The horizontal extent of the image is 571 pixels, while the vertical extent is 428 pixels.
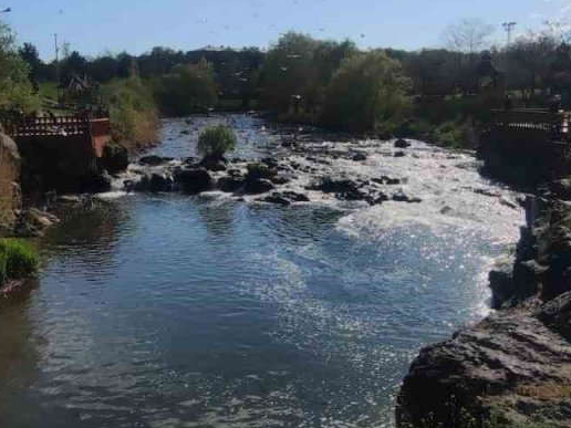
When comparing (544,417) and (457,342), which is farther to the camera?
(457,342)

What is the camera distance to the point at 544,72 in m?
66.3

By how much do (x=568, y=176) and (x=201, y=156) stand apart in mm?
23454

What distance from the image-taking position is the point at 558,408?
930 centimetres

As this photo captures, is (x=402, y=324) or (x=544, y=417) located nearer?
(x=544, y=417)

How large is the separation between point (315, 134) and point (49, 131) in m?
30.7

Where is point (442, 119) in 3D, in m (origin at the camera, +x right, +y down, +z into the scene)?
(12.59, -7.58, 63.81)

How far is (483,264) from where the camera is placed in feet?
76.6

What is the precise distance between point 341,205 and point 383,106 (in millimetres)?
36988

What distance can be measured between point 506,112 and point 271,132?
2988 cm

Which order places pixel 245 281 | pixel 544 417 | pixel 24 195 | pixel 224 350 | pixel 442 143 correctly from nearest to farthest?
1. pixel 544 417
2. pixel 224 350
3. pixel 245 281
4. pixel 24 195
5. pixel 442 143

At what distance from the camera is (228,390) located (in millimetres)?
14538

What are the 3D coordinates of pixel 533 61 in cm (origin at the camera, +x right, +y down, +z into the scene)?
(2492, -1533, 7962)

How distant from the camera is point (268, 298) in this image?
67.4 feet

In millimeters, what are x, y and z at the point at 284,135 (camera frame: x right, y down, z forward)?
(-60, -6555, 65971)

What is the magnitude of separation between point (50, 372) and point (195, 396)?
3.44 metres

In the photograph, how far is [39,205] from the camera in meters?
36.4

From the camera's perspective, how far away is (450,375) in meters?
10.9

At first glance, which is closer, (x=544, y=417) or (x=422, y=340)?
(x=544, y=417)

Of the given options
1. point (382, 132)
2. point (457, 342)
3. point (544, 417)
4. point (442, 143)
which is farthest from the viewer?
point (382, 132)

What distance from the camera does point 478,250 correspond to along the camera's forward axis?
25.1 metres

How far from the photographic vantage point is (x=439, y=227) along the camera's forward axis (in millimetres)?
28591

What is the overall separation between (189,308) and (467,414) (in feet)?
35.9
